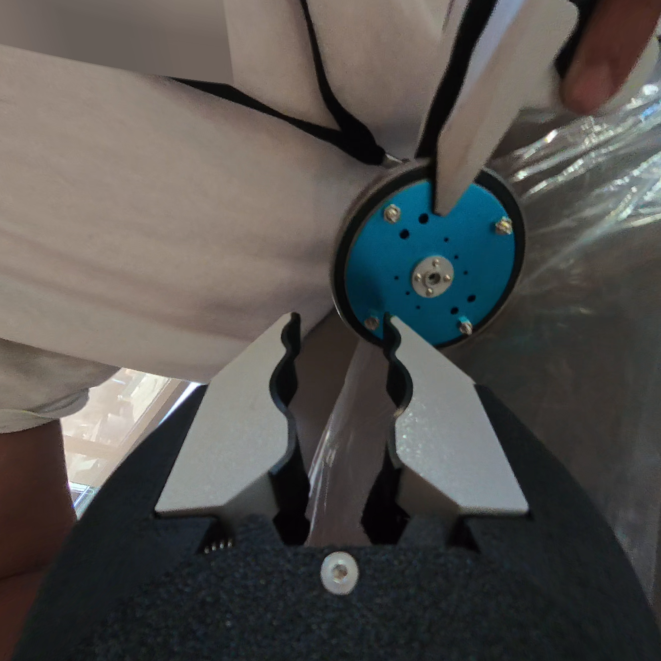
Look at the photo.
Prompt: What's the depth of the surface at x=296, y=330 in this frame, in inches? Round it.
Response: It's about 5 inches away.

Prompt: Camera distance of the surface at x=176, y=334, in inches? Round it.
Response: The camera is 10 inches from the surface at x=176, y=334.

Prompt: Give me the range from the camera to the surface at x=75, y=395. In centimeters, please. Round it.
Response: About 26 centimeters from the camera.

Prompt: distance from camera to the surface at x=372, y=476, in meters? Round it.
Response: I'd say 0.18 meters.

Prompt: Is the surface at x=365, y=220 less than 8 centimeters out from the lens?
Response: no

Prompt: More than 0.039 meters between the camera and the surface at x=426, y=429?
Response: yes

